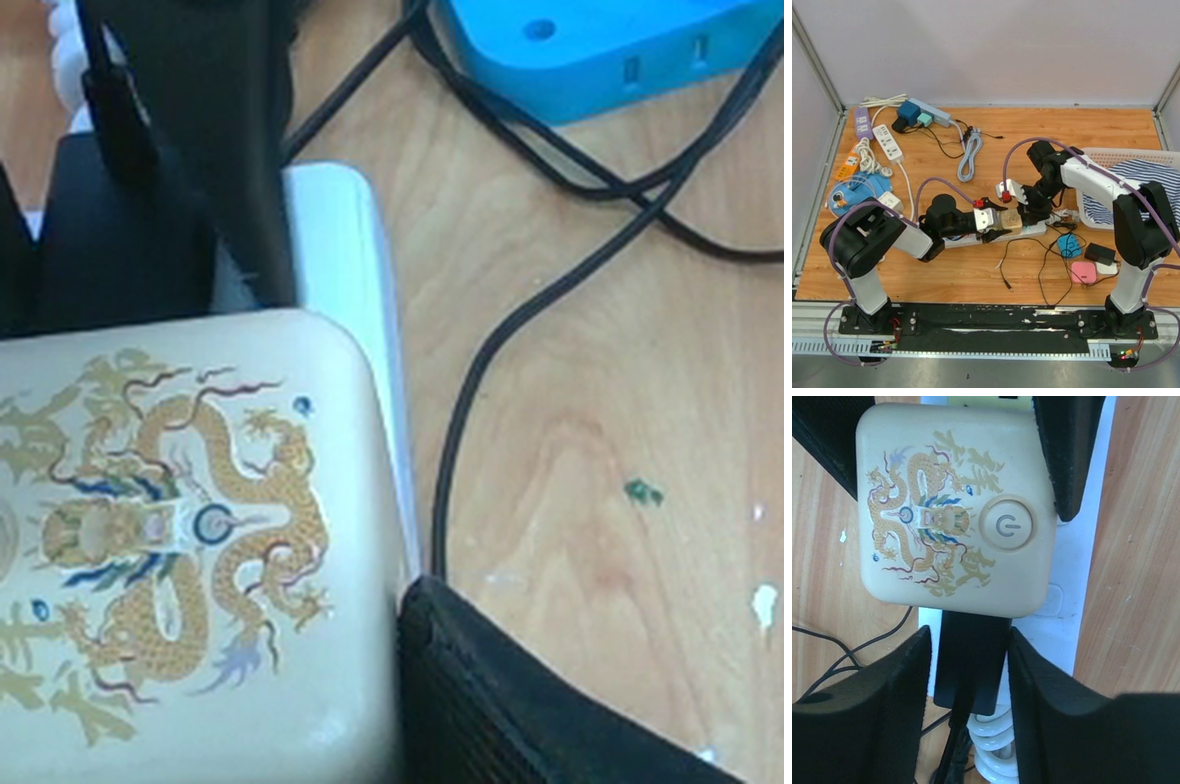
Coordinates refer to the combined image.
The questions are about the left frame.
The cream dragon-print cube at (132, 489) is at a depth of 0.14 m.
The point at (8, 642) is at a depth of 0.13 m.
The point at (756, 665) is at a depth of 0.22 m.
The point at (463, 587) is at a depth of 0.23 m.
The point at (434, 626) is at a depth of 0.13 m.
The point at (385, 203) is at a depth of 0.27 m.
